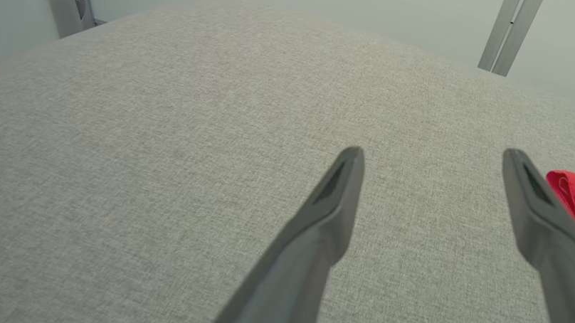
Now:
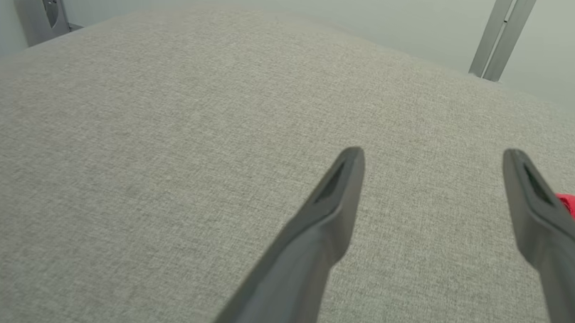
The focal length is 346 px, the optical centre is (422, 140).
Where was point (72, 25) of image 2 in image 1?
[97, 21]
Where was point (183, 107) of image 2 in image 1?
[218, 87]
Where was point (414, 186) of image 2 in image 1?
[426, 159]
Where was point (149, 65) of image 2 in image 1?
[185, 50]
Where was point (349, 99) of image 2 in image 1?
[366, 85]
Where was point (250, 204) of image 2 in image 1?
[282, 168]
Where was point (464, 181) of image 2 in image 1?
[471, 158]
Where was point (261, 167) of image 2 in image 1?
[290, 138]
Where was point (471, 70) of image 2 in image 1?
[479, 67]
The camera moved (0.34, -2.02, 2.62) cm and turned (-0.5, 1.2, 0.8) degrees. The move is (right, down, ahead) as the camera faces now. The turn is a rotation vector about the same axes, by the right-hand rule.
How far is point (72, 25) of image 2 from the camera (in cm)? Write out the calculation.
Same point in image 1: (97, 21)
Lens distortion: too large to triangulate
Depth ≈ 82.6 cm
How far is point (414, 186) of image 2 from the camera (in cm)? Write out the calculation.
Same point in image 1: (426, 159)
Lens distortion: small
With the camera's turn undone = (426, 159) rotated by (0.5, -1.2, -0.8) degrees = (419, 156)
Disparity in y = 156 − 186 = -30 px
Pixels from centre = 156 − 140 = 16 px
Depth = (focal length × move down − pixels from centre × move ahead) ÷ disparity = (346 × (-2.02) − 16 × 2.62) ÷ (-30) = (-698.92 − 41.92) ÷ (-30) = -740.84 ÷ (-30) = 24.7 cm
